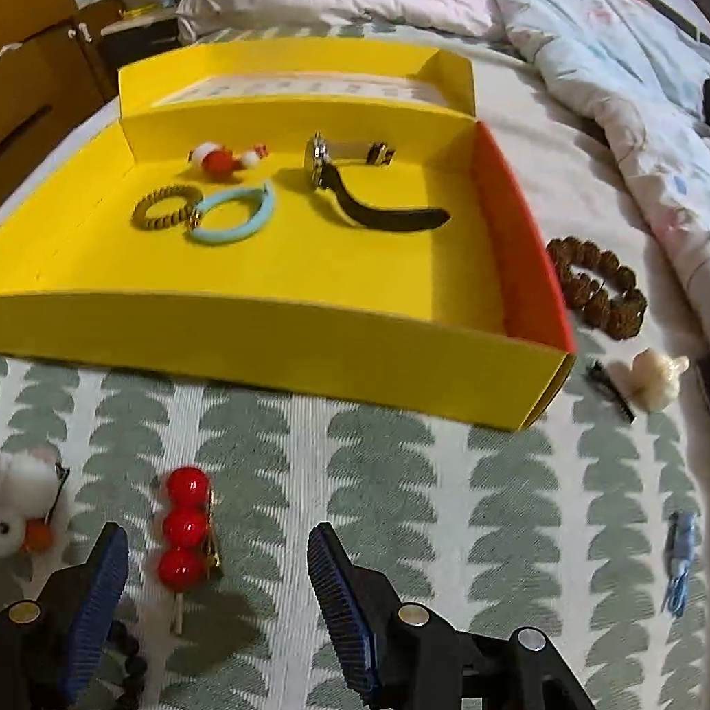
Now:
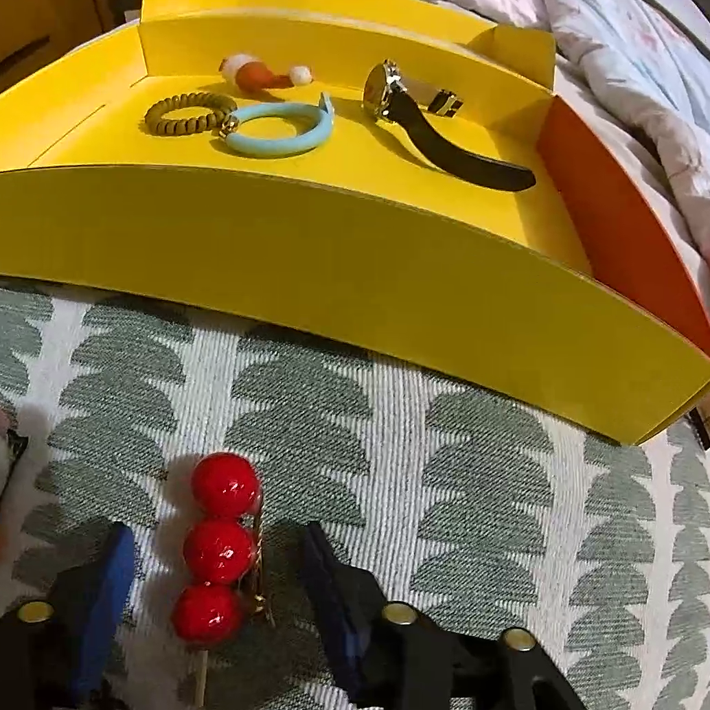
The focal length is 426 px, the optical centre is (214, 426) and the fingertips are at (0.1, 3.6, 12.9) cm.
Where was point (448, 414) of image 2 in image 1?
[344, 425]
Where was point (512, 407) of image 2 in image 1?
[398, 414]
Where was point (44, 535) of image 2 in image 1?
[83, 532]
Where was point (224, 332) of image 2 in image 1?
[194, 386]
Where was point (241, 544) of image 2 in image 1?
[199, 522]
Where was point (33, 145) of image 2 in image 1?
[50, 243]
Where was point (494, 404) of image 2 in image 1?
[382, 414]
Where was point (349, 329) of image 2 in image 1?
[268, 377]
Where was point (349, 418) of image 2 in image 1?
[275, 435]
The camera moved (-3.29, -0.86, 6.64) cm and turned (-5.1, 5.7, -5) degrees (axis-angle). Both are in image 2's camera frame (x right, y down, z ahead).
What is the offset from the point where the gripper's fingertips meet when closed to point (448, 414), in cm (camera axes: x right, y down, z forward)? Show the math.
In image 1: (344, 425)
Lens distortion: too large to triangulate
Depth ~ 11.7 cm
Right of the camera ~ 7.2 cm
Down from the camera ~ -0.4 cm
From the fingertips = (right, down, depth) - fingertips = (7.2, -0.4, 11.7) - (0.1, 3.6, 12.9) = (7.1, -4.0, -1.2) cm
Would the fingertips close on that exact spot? no
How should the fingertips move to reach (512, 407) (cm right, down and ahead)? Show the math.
In image 1: (398, 414)
Lens distortion: too large to triangulate
Depth ~ 11.3 cm
Right of the camera ~ 9.6 cm
Down from the camera ~ -0.6 cm
From the fingertips = (right, down, depth) - fingertips = (9.6, -0.6, 11.3) - (0.1, 3.6, 12.9) = (9.5, -4.2, -1.6) cm
Would the fingertips close on that exact spot? no
